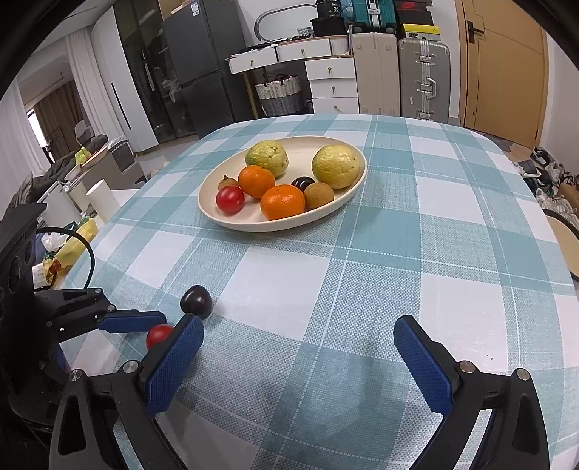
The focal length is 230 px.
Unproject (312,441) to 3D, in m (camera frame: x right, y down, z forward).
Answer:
(0.012, 0.123, 0.097)

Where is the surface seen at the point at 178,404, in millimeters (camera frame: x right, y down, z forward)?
(-86, 125, 125)

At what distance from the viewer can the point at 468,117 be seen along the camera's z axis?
4.943 ft

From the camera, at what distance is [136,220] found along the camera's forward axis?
338 mm

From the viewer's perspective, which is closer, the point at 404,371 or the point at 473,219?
the point at 404,371

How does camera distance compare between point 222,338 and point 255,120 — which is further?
point 255,120

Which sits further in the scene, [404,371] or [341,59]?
[341,59]

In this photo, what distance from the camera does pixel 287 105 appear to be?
177.4cm

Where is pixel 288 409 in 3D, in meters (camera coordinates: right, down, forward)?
(-0.002, 0.109, 0.115)

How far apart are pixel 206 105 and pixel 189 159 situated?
6.152 ft

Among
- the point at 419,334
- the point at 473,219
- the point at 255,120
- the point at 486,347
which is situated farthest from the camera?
the point at 255,120

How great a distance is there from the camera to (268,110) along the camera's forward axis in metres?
1.854

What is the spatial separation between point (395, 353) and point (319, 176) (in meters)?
0.190

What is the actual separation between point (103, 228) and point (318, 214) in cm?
43.2

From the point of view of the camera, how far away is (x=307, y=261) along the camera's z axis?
202 mm

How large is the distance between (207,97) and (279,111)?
73.2cm

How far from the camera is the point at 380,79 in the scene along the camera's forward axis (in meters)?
1.320

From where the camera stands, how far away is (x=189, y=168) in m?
0.434

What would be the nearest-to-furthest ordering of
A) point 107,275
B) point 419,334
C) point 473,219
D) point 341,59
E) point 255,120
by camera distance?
point 419,334
point 473,219
point 107,275
point 255,120
point 341,59

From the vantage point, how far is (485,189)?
0.232m

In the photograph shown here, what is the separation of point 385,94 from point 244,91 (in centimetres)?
125.6

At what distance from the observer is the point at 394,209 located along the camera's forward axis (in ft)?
0.756

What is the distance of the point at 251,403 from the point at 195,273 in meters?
0.139
